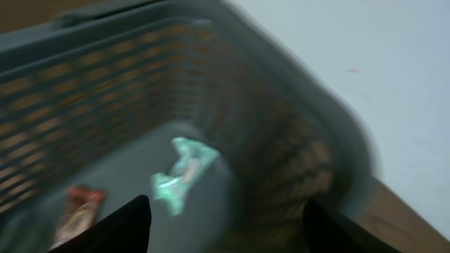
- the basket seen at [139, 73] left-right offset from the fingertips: left by 11.9 cm
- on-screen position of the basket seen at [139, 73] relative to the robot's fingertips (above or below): above
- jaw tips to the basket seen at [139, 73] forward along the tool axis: 23.8 cm
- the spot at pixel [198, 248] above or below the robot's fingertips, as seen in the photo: below
